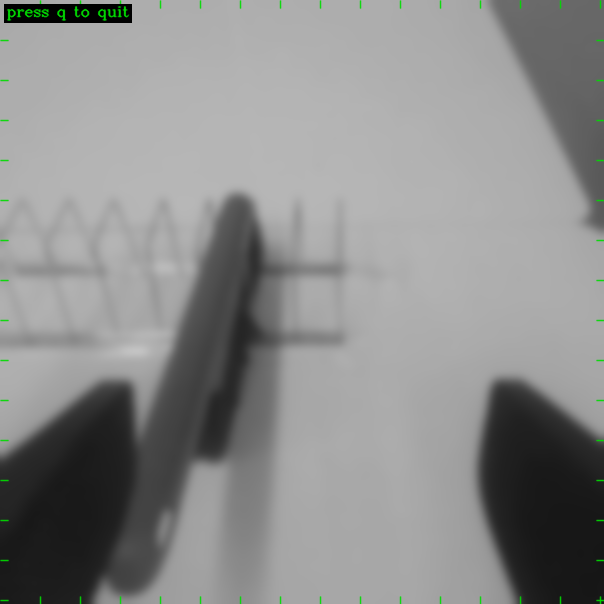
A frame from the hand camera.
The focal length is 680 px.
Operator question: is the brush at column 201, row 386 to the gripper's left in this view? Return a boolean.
True
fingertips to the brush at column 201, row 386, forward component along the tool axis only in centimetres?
Around 23.5 cm
